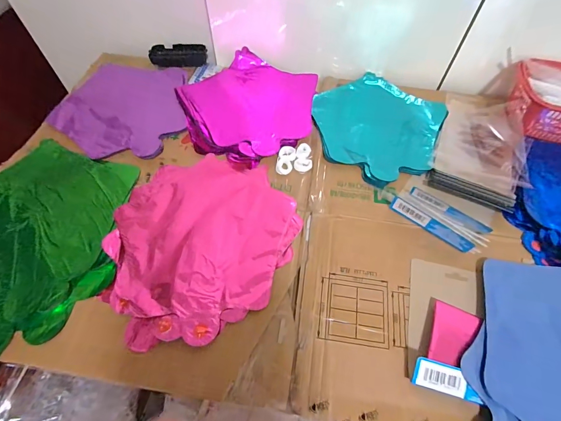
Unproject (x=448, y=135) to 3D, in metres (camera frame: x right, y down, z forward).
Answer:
(0.284, -0.128, 0.531)

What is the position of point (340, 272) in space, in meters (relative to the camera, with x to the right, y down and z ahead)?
(0.077, 0.080, 0.404)

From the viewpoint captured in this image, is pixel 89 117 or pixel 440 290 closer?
pixel 440 290

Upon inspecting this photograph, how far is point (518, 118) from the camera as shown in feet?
1.774

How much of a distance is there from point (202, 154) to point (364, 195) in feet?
0.865

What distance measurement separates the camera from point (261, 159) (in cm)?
49.6

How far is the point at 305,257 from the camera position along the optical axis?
0.415m

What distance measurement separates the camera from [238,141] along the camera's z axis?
51.1 cm

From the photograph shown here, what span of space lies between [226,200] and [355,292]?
213 millimetres

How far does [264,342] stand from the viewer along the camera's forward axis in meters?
0.360

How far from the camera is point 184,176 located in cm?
47.8

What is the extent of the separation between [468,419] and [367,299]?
15.2 cm

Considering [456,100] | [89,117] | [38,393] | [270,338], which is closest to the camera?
[270,338]

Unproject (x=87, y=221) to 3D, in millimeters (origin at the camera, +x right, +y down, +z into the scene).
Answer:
(-263, 15, 427)

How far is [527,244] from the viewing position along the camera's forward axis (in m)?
0.431

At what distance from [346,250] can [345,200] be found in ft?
0.272

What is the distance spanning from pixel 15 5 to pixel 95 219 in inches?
26.57

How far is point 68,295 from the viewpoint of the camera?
376mm

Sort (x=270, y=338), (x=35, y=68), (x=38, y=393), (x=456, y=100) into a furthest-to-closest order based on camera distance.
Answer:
(x=35, y=68) > (x=38, y=393) > (x=456, y=100) > (x=270, y=338)

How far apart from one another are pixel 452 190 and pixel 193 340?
41.3 cm

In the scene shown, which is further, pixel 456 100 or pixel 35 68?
pixel 35 68

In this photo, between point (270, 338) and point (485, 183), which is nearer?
point (270, 338)

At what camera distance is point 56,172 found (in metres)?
0.464
